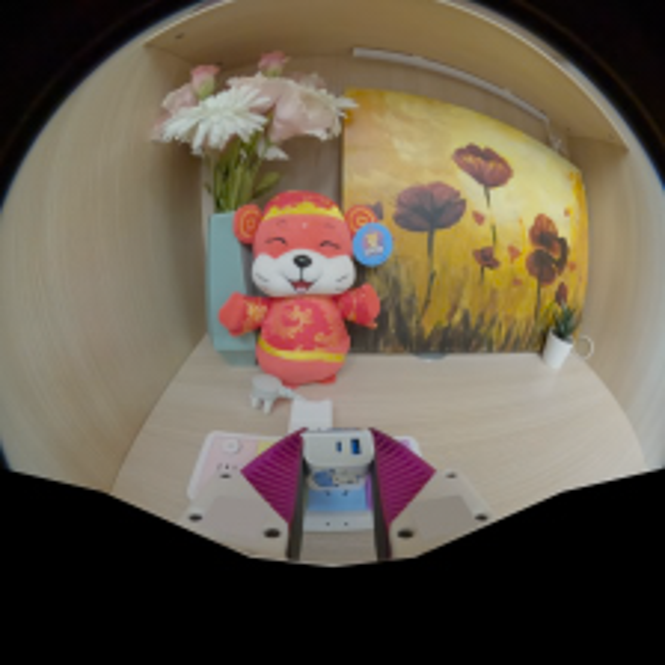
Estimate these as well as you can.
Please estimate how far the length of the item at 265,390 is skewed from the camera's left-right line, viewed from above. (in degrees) 30
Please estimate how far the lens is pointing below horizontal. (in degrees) 30
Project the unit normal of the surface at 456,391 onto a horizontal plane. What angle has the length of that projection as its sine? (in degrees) 0
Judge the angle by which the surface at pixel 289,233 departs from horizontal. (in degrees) 57
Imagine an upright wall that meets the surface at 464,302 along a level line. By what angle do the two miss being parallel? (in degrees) 11
